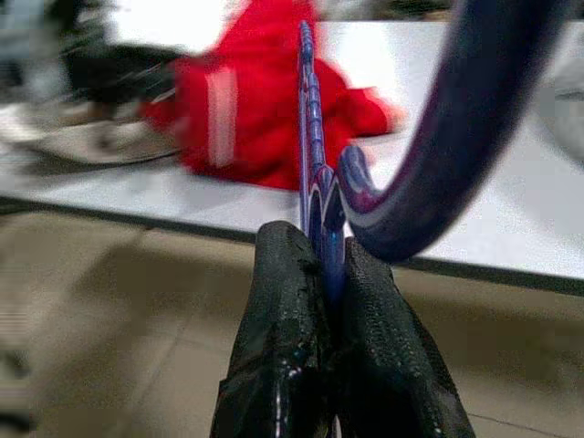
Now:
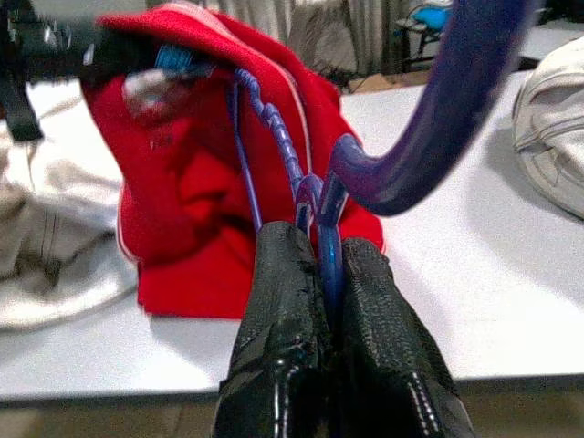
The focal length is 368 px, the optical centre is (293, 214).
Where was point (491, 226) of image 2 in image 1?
hidden
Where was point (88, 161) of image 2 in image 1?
[151, 26]
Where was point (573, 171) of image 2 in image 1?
out of view
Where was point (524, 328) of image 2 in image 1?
[485, 227]
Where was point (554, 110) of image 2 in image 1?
out of view
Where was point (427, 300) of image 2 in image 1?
hidden
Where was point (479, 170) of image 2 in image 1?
hidden
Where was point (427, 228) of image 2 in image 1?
hidden
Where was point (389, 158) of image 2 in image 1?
on the gripper
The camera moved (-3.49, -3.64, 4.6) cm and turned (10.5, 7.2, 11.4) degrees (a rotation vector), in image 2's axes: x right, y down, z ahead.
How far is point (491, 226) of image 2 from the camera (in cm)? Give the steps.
Same point in image 1: hidden, so can't triangulate
Estimated depth ≈ 31.5 cm
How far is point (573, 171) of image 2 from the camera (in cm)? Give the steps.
Same point in image 1: out of view, so can't triangulate
Estimated depth ≈ 31.4 cm
